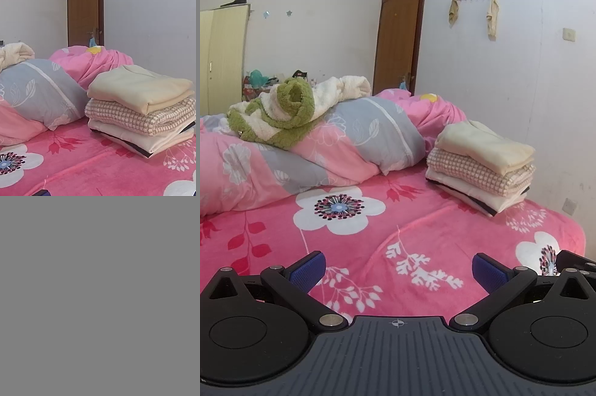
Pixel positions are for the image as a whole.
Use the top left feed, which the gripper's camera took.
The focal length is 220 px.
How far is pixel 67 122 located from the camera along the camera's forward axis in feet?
2.718

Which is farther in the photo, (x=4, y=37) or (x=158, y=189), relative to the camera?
(x=4, y=37)

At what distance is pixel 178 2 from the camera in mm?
1444

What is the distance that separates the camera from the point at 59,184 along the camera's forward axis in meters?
0.495

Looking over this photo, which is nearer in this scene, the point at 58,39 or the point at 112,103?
the point at 112,103

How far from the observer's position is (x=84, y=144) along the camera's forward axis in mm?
710

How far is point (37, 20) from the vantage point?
2663 mm

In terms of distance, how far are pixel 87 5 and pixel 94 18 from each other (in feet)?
0.750

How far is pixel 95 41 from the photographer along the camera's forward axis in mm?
2322

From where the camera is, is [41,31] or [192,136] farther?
[41,31]

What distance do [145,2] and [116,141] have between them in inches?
56.32

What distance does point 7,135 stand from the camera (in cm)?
68.4

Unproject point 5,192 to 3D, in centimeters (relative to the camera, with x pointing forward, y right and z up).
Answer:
(47.4, -23.2, -21.8)

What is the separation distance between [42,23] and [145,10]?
1481 mm

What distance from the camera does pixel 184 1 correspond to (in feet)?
4.609

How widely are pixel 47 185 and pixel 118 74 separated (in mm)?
389

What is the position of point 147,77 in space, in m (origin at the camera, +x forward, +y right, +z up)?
(0.670, 0.148, 0.066)

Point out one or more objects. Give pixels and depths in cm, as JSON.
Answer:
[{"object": "bedspread", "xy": [95, 188], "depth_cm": 47.4}, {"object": "brown door", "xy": [86, 1], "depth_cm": 240.5}]
